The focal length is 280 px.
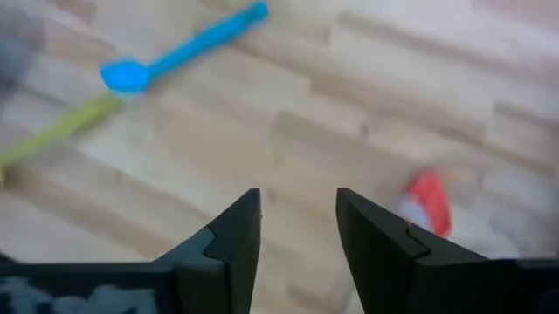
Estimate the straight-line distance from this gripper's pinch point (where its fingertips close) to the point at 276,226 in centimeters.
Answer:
19.4

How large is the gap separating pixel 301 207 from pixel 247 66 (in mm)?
166

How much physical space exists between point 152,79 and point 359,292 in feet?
1.040

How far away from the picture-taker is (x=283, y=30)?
1.049ft

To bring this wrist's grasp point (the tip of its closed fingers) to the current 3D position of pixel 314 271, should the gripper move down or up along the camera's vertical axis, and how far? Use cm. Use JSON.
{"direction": "down", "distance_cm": 9.9}

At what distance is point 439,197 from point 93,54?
41.4cm

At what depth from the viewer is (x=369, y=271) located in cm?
8.0

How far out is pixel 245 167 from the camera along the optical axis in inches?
12.06

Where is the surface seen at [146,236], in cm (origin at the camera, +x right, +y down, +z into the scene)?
(-14.5, 9.1, 31.1)

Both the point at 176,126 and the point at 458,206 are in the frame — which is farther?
the point at 176,126

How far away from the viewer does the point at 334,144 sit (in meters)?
0.298

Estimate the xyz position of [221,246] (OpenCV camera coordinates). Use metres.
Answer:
(-0.013, 0.021, 0.064)

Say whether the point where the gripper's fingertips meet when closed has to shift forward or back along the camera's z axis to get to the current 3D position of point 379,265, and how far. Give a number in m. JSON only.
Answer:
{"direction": "back", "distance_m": 0.035}

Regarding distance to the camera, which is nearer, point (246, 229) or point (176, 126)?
point (246, 229)

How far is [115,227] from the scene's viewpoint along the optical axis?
0.317 m

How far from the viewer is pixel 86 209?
323mm

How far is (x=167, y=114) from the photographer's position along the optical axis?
32.5 cm

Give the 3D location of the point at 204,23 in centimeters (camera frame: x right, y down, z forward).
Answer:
(-8.6, -15.5, 33.3)

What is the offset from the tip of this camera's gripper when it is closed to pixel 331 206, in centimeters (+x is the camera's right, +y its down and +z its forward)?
(4.4, 3.4, 18.1)

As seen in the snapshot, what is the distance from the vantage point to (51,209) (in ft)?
1.078

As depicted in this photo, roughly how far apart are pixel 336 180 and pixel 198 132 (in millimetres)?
160

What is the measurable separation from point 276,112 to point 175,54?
0.439ft

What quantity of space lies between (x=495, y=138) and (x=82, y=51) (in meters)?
0.477

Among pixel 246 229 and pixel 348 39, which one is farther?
pixel 348 39

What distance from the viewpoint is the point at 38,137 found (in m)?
0.341
